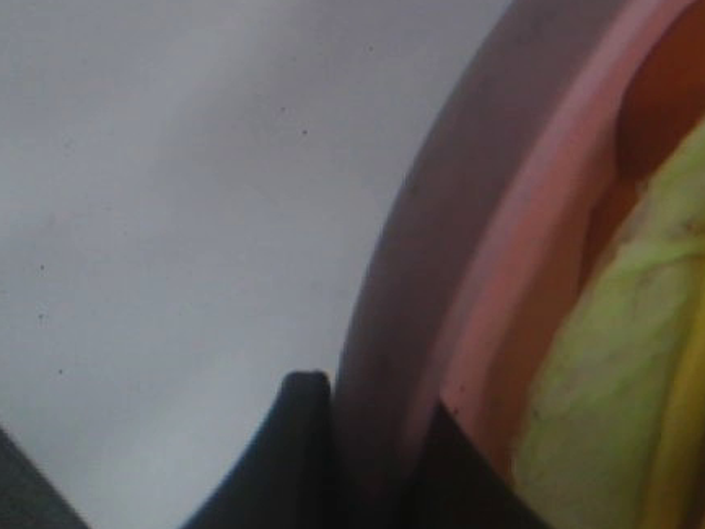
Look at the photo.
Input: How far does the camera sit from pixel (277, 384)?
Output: approximately 11.6 inches
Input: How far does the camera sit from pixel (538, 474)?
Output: approximately 5.0 inches
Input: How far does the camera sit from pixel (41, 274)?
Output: approximately 9.0 inches
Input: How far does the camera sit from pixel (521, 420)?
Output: approximately 4.9 inches
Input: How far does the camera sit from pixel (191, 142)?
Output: approximately 9.4 inches
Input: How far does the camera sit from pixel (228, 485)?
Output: approximately 3.4 inches
